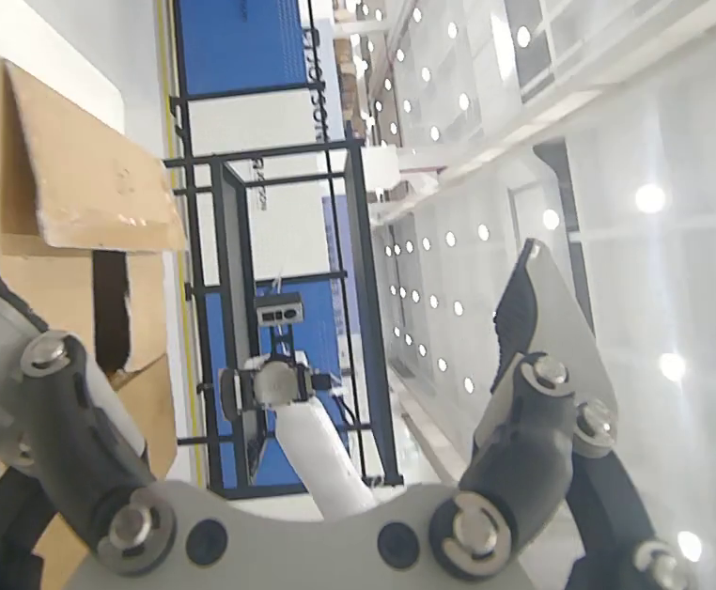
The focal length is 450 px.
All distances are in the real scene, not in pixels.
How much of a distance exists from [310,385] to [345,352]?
2.933 m

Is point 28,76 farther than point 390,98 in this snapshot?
No

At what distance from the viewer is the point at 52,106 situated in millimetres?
262

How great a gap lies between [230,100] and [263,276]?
1.345 meters

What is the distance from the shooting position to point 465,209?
578.7 cm

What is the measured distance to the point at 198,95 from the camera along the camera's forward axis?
10.128 ft

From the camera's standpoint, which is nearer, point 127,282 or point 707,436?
point 127,282

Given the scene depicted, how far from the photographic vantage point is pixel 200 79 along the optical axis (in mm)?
3078

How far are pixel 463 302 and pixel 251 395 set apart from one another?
5.594 meters

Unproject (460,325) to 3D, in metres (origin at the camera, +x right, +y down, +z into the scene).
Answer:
(1.301, 0.374, 6.031)

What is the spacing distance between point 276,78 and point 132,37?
107.7 centimetres

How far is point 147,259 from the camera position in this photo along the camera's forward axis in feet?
1.566

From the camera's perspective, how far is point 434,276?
252.68 inches

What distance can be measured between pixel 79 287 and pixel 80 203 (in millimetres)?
76

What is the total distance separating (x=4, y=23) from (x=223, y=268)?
66.7 centimetres

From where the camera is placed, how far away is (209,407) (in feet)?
11.095

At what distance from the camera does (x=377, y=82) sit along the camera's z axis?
5657 millimetres

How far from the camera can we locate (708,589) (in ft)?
10.992

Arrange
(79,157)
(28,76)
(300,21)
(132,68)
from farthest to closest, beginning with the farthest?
(300,21), (132,68), (79,157), (28,76)

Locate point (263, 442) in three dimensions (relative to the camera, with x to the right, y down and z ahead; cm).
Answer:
(-27.8, 43.2, 136.7)

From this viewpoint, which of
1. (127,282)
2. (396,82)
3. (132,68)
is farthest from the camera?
(396,82)

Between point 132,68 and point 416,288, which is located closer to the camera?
point 132,68

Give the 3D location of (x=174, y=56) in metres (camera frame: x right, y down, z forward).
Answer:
(-1.380, -1.789, 3.051)
